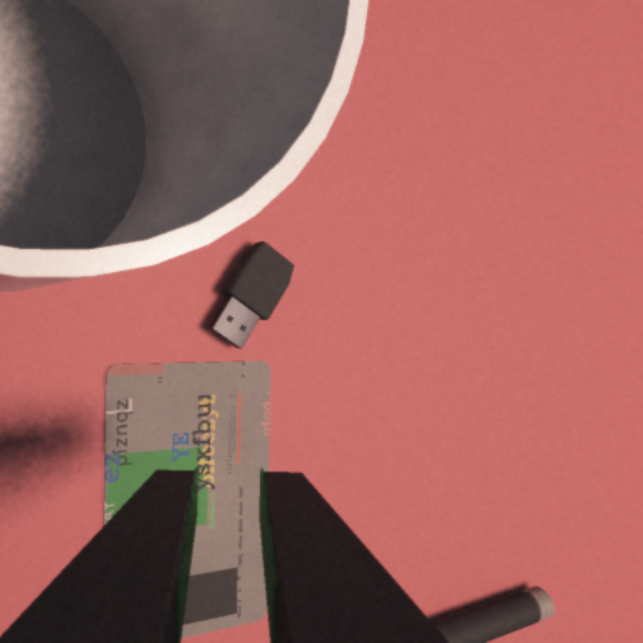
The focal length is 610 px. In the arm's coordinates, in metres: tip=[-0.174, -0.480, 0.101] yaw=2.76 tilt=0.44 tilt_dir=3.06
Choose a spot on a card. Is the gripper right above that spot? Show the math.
Card: pixel (228, 456)
Going straight down, the gripper lands at: (141, 430)
Gap right in the picture ≈ 0.029 m
Gap up in the picture ≈ -0.010 m
Picture right, in the arm's axes = (cos(yaw), sin(yaw)) = (cos(2.76), sin(2.76)) = (-0.928, 0.372)
Picture up, in the arm's axes = (-sin(yaw), cos(yaw)) = (-0.372, -0.928)
Move = gap right · picture right + gap up · picture up = 0.029 · (-0.928, 0.372) + (-0.010) · (-0.372, -0.928) = (-0.023, 0.020) m
Target = tip + move = (-0.174, -0.480) + (-0.023, 0.020) = (-0.197, -0.460) m
Distance to move = √((-0.023)² + 0.020²) = 0.030 m
Lined up (within 0.02 m)? 0.030 ≥ 0.02, so no
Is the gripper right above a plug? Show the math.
Plug: pixel (251, 292)
Going straight down, the gripper lands at: (141, 430)
Gap right in the picture ≈ 0.032 m
Gap up in the picture ≈ 0.042 m
Picture right, in the arm's axes = (cos(yaw), sin(yaw)) = (cos(2.76), sin(2.76)) = (-0.928, 0.372)
Picture up, in the arm's axes = (-sin(yaw), cos(yaw)) = (-0.372, -0.928)
Move = gap right · picture right + gap up · picture up = 0.032 · (-0.928, 0.372) + 0.042 · (-0.372, -0.928) = (-0.045, -0.027) m
Target = tip + move = (-0.174, -0.480) + (-0.045, -0.027) = (-0.219, -0.507) m
Distance to move = √((-0.045)² + (-0.027)²) = 0.052 m
Lined up (within 0.02 m)? 0.052 ≥ 0.02, so no
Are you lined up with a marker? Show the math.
Marker: pixel (497, 616)
Going straight down, the gripper lands at: (141, 430)
Gap right in the picture ≈ 0.138 m
Gap up in the picture ≈ -0.078 m
Picture right, in the arm's axes = (cos(yaw), sin(yaw)) = (cos(2.76), sin(2.76)) = (-0.928, 0.372)
Picture up, in the arm's axes = (-sin(yaw), cos(yaw)) = (-0.372, -0.928)
Move = gap right · picture right + gap up · picture up = 0.138 · (-0.928, 0.372) + (-0.078) · (-0.372, -0.928) = (-0.099, 0.124) m
Target = tip + move = (-0.174, -0.480) + (-0.099, 0.124) = (-0.273, -0.356) m
Distance to move = √((-0.099)² + 0.124²) = 0.159 m
Lined up (within 0.02 m)? 0.159 ≥ 0.02, so no
